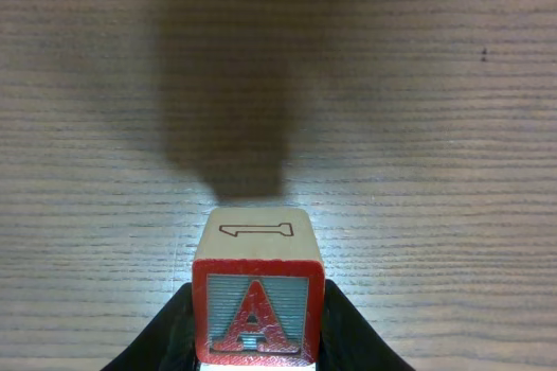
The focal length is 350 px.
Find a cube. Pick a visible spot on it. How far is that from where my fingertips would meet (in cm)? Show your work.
Where the fingertips would meet: pixel (247, 302), depth ~ 9.5 cm
Cube: pixel (258, 277), depth ~ 7.6 cm
Ahead = object depth - fingertip depth = 7.6 - 9.5 = -1.9 cm
Right of the fingertips ~ 0.3 cm
Down from the fingertips ~ -1.3 cm
Distance = sqrt(ahead**2 + right**2 + down**2) = sqrt((-1.9)**2 + 0.3**2 + (-1.3)**2) = 2.3 cm
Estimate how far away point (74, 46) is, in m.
0.115
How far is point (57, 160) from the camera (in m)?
0.126
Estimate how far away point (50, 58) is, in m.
0.116
